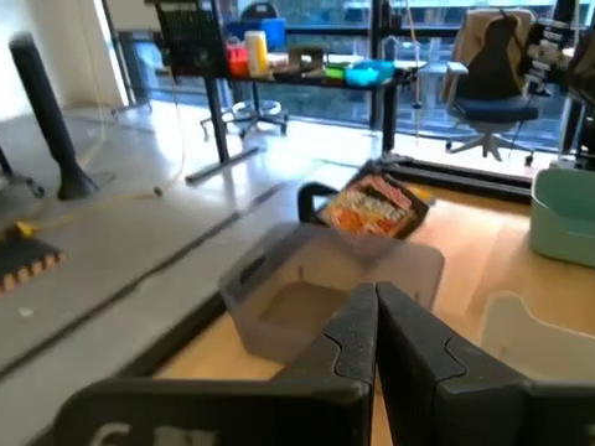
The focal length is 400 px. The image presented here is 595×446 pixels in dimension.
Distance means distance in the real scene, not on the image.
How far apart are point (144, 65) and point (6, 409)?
13.188 feet

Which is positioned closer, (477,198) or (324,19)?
(477,198)

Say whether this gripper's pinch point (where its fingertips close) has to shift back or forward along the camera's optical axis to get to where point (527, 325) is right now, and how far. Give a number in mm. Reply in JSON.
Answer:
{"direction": "forward", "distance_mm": 229}

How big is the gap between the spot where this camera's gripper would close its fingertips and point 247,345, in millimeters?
319

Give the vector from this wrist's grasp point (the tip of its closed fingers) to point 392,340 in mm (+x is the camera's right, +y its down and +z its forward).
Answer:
(-1, 3, -30)

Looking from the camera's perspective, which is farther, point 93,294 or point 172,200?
point 172,200

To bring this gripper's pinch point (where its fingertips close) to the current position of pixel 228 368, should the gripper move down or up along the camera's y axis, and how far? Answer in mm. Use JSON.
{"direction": "down", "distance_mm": 122}

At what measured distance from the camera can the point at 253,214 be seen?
250.5cm

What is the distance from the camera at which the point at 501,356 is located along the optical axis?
1.186 ft

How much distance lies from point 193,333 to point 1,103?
4647 mm

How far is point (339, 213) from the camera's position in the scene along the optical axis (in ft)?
1.87

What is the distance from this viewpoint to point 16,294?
197.5 centimetres

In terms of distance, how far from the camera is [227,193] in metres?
2.79

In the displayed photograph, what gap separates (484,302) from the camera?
44.4 cm

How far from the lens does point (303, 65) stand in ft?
7.17

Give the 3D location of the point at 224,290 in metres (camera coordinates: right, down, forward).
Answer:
(-0.068, 0.064, 0.387)

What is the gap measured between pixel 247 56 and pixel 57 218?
5.097ft

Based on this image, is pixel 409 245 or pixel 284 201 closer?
pixel 409 245

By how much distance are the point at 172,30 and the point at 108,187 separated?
1.21 metres

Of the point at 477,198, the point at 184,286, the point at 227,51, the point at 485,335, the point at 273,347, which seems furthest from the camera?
the point at 227,51

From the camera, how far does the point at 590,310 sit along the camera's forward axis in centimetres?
41.6

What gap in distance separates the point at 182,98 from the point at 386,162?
416.0 cm

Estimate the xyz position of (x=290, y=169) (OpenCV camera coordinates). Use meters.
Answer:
(-0.046, -0.413, 3.106)

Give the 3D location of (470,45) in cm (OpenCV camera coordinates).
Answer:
(118.4, -122.0, 264.8)

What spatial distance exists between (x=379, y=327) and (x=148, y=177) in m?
3.25

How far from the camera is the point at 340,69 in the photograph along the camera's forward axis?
201.7 cm

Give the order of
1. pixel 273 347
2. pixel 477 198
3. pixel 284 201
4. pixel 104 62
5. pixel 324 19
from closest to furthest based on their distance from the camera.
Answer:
pixel 273 347 < pixel 477 198 < pixel 284 201 < pixel 324 19 < pixel 104 62
